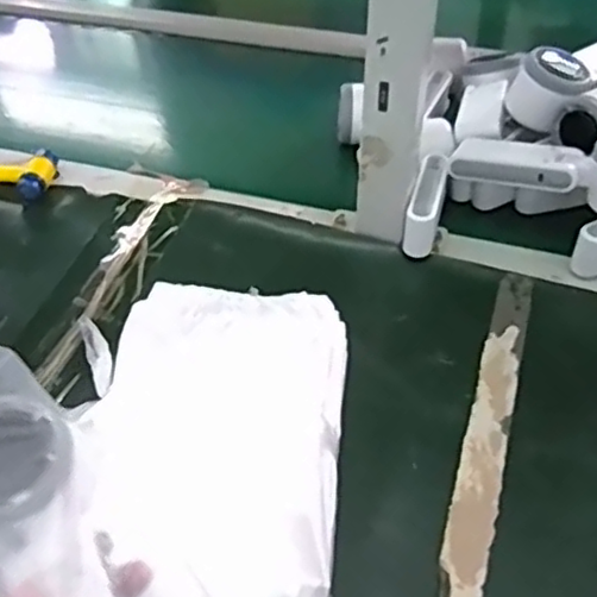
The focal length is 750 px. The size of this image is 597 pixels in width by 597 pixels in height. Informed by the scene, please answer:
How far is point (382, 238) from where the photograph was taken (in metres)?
0.634

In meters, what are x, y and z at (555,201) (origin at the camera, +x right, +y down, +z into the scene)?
(0.224, -0.085, 0.670)

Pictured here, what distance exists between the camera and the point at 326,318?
0.519 meters

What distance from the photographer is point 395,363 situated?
1.802 feet

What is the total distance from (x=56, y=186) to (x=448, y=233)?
1.216 ft

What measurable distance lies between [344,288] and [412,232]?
7.5 cm

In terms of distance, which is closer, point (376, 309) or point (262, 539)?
point (262, 539)

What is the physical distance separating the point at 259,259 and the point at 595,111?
0.984 ft

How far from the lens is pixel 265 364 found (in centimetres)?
49.6

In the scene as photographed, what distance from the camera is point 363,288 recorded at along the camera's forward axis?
0.596 metres

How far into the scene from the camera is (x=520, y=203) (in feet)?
2.228

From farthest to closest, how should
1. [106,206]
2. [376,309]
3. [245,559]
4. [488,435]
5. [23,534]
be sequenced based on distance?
[106,206] > [376,309] > [488,435] > [245,559] > [23,534]

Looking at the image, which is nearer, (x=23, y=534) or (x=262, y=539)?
(x=23, y=534)

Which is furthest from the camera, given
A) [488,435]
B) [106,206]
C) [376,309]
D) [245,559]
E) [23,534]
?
[106,206]

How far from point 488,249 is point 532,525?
0.251 meters

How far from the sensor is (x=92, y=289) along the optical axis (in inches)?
23.65

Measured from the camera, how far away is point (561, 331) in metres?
0.568

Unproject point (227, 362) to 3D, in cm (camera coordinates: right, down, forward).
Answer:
(-4.8, 4.3, 49.4)

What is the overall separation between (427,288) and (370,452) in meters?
0.164

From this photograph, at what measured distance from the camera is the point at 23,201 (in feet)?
2.257

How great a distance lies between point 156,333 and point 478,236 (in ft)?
1.000

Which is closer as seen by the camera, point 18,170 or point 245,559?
point 245,559

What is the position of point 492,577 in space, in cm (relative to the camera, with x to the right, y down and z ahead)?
(11.2, 16.2, 44.0)
